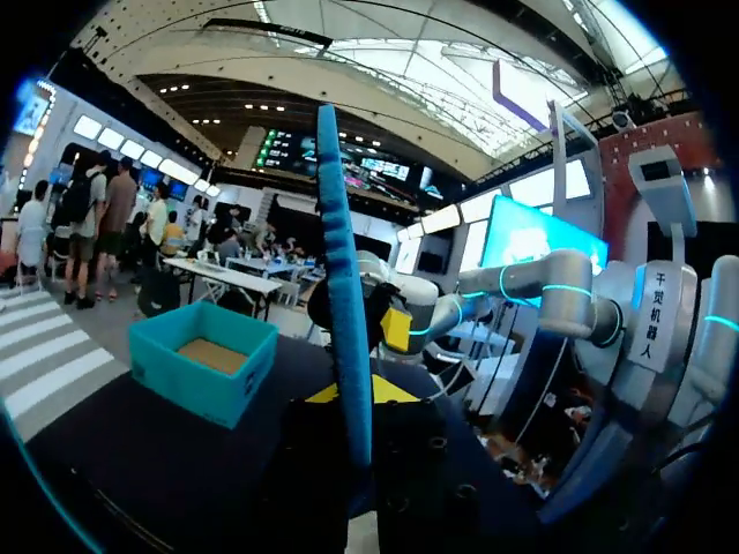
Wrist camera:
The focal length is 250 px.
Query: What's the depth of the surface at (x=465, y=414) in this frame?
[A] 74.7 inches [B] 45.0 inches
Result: [A] 74.7 inches
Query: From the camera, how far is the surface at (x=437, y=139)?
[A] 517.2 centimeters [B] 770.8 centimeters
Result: [A] 517.2 centimeters
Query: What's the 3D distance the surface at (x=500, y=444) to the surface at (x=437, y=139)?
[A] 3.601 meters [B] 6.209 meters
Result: [B] 6.209 meters
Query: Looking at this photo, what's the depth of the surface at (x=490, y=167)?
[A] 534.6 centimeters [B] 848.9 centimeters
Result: [A] 534.6 centimeters
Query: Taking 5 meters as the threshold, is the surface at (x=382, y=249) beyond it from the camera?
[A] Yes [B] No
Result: [A] Yes
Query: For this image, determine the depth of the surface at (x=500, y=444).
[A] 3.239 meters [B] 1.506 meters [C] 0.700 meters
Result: [B] 1.506 meters
